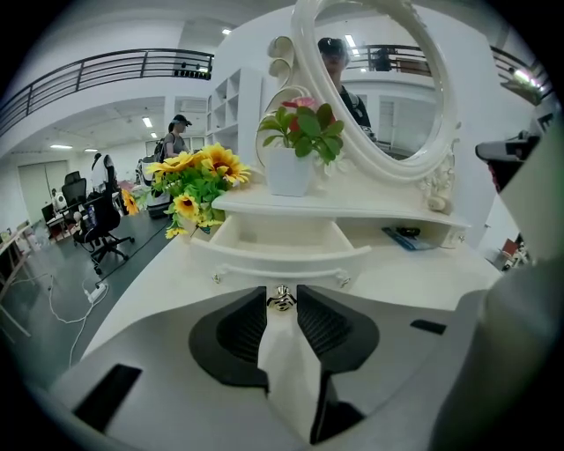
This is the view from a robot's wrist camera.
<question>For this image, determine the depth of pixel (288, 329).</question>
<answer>4.5 in</answer>
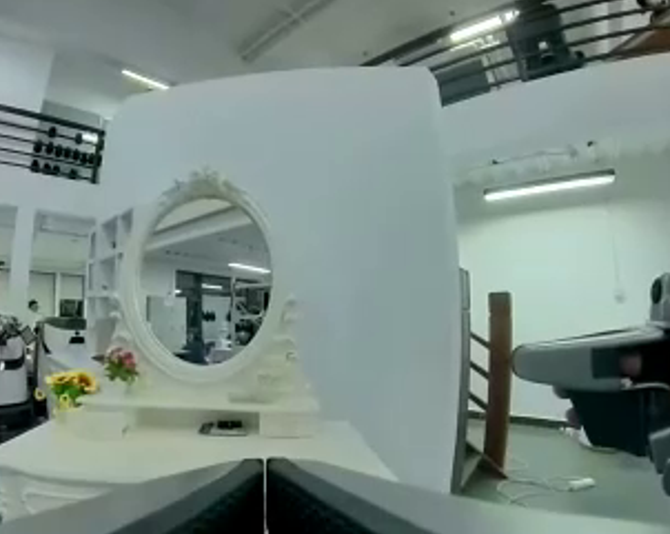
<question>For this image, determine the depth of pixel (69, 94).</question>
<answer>143.8 in</answer>
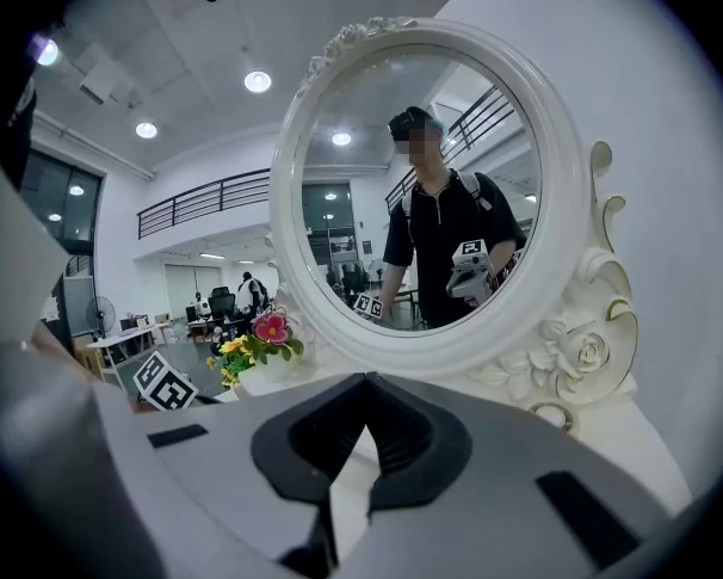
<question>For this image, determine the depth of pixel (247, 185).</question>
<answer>127.5 in</answer>
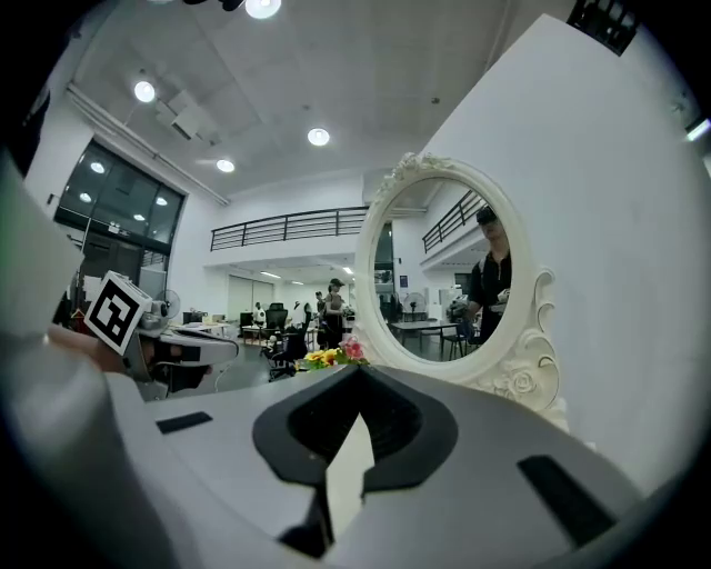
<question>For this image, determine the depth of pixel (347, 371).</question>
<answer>3.7 in</answer>
